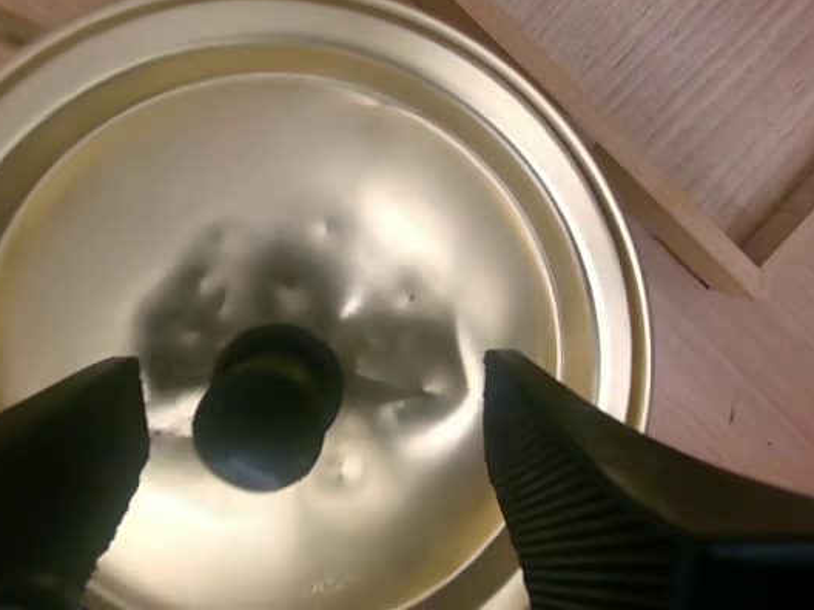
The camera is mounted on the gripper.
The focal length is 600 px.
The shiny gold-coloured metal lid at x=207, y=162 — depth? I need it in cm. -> 13.0 cm
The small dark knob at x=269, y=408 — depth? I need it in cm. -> 10.1 cm
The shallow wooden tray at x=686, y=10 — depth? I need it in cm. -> 19.6 cm
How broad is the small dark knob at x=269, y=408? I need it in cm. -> 2.2 cm
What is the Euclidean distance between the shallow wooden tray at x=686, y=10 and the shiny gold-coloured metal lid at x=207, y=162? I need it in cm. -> 16.4 cm
